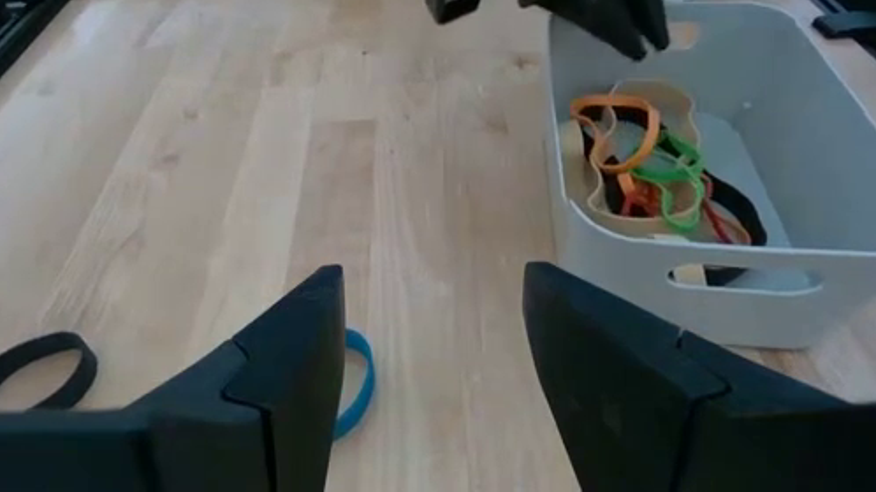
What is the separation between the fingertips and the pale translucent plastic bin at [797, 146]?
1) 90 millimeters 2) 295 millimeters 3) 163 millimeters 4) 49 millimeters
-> 2) 295 millimeters
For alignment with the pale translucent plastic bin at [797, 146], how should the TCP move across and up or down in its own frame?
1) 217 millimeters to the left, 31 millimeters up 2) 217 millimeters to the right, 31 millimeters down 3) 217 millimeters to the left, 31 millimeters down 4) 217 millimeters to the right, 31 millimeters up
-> 2) 217 millimeters to the right, 31 millimeters down
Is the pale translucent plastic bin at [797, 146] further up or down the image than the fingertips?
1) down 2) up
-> 2) up
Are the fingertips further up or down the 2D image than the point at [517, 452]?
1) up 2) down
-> 1) up
